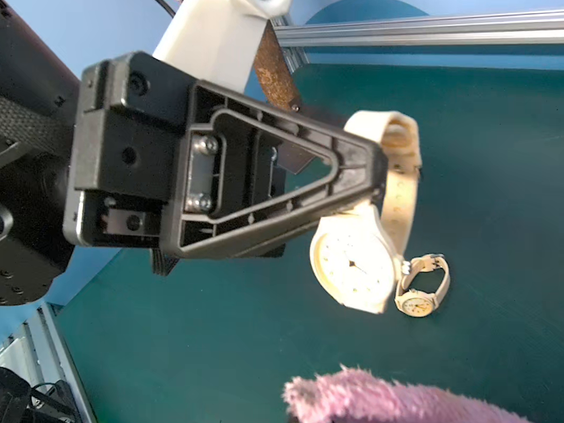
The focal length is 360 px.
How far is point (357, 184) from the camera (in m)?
0.122
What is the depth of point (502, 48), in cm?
55.7
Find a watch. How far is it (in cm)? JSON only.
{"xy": [415, 302], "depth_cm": 36.4}
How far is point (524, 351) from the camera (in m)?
0.318
